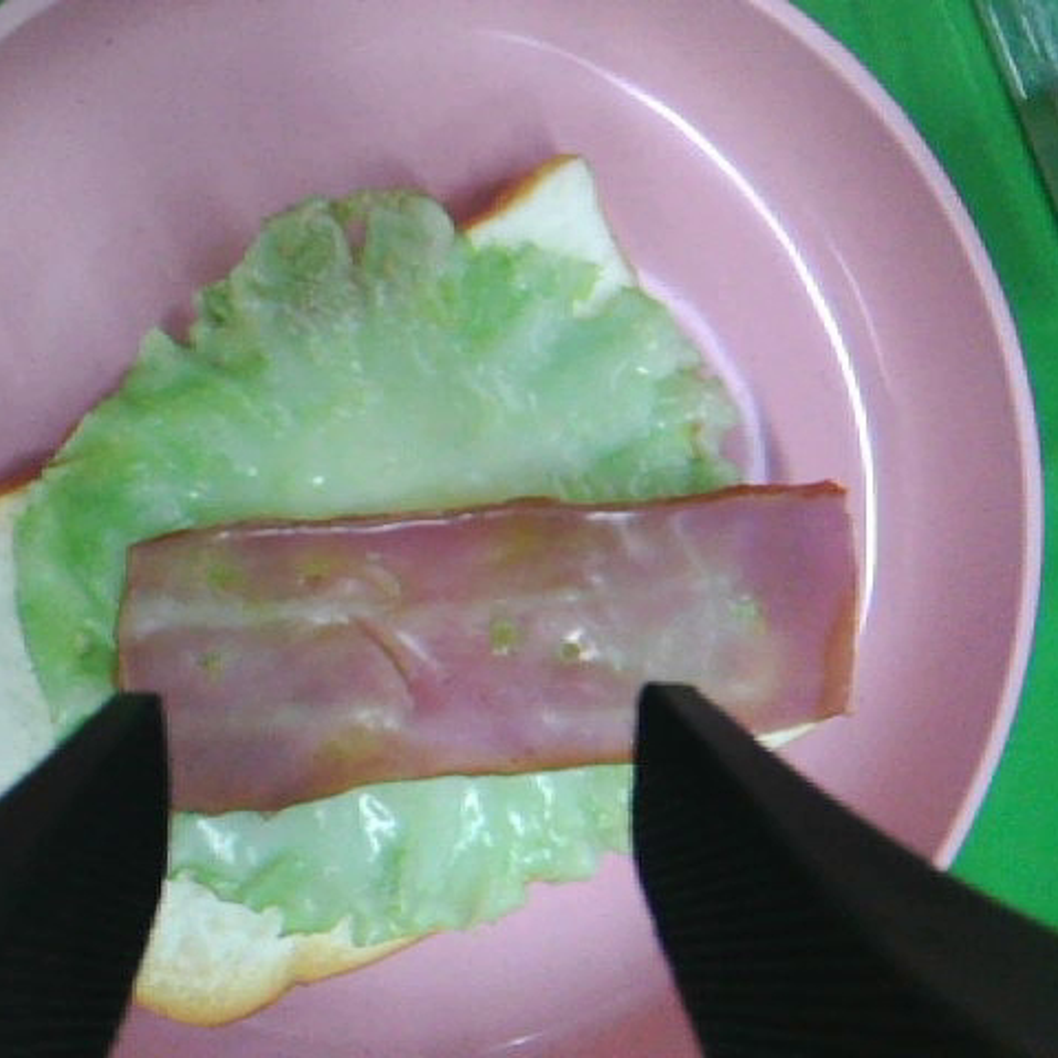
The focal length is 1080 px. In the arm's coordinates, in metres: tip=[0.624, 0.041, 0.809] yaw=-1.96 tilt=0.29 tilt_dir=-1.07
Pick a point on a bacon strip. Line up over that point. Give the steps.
Bacon strip: pixel (325, 660)
Spot straight below the gripper: (331, 643)
Offset right in the picture: about -0.001 m
Offset up in the picture: about -0.003 m
Picture right, in the arm's axes = (cos(yaw), sin(yaw)) = (cos(-1.96), sin(-1.96)) = (-0.379, -0.925)
Picture up, in the arm's axes = (-sin(yaw), cos(yaw)) = (0.925, -0.379)
Move = offset right * picture right + offset up * picture up = -0.001 * (-0.379, -0.925) + (-0.003) * (0.925, -0.379) = (-0.002, 0.002) m
Target = tip + move = (0.624, 0.041) + (-0.002, 0.002) = (0.622, 0.043) m
Distance to move = sqrt((-0.002)^2 + 0.002^2) = 0.003 m
Lined up before moving (within 0.02 m)? 0.003 < 0.02, so yes
